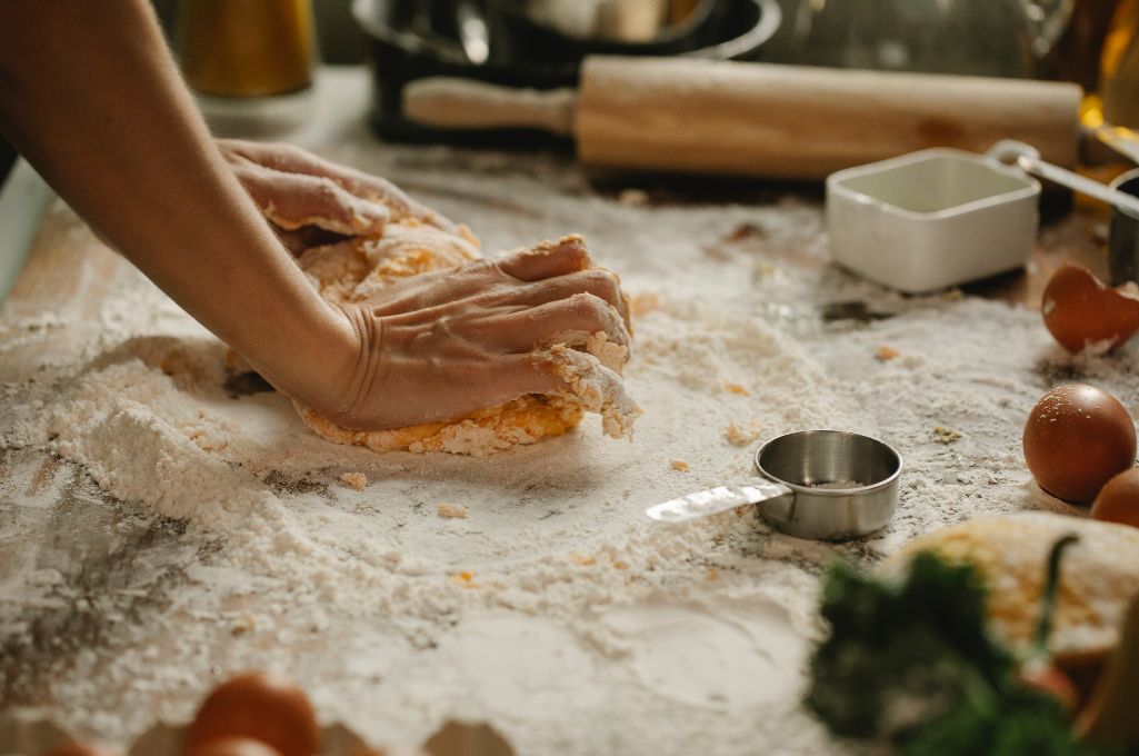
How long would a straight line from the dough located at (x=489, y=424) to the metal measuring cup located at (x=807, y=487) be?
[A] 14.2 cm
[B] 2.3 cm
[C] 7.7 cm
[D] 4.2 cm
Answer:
A
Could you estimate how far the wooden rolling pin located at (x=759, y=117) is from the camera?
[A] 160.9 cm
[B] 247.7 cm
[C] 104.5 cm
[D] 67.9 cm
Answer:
C
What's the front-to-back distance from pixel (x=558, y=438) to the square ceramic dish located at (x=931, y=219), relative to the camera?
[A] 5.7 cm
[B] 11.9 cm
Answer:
B
